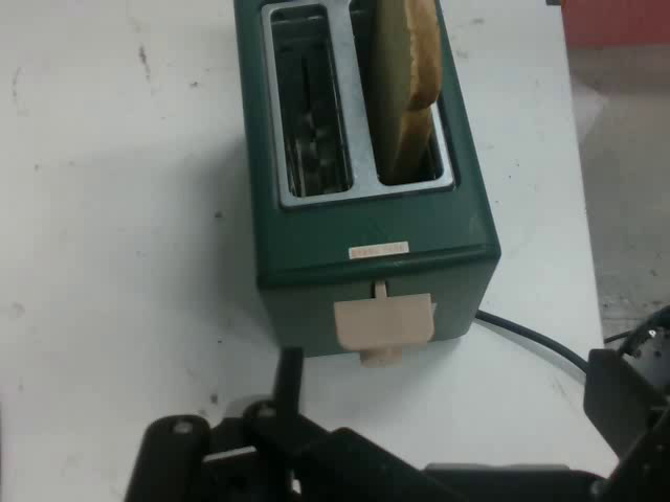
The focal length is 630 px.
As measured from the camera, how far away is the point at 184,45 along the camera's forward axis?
589 mm

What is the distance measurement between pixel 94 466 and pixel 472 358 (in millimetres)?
275

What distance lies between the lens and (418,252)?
316 millimetres

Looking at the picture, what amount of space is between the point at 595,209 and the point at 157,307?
3.915 feet

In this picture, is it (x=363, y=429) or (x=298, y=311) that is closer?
(x=298, y=311)

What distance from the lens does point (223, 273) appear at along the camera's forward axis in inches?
19.52

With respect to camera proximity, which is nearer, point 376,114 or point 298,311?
point 298,311

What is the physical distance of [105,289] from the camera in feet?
1.623

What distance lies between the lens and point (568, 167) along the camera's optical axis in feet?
1.703

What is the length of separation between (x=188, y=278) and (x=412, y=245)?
0.236 meters

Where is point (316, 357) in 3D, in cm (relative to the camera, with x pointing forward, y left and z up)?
(46.2, 1.4, -7.8)

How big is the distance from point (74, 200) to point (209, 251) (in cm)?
12.5

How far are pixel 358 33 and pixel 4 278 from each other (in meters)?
0.333

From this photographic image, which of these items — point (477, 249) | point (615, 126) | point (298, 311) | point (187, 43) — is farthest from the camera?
point (615, 126)

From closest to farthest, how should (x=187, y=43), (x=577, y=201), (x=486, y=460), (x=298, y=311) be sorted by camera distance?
(x=298, y=311)
(x=486, y=460)
(x=577, y=201)
(x=187, y=43)

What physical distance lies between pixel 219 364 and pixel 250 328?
0.034m

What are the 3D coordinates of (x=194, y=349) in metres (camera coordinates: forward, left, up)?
(0.472, 0.105, -0.074)

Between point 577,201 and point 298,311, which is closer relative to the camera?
point 298,311

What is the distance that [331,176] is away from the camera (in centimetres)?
42.1

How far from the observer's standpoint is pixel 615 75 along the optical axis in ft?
5.122

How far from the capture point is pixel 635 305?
133.8 cm

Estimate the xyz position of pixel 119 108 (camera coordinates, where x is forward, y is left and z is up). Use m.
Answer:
(0.563, 0.191, 0.126)

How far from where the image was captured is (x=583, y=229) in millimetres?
497
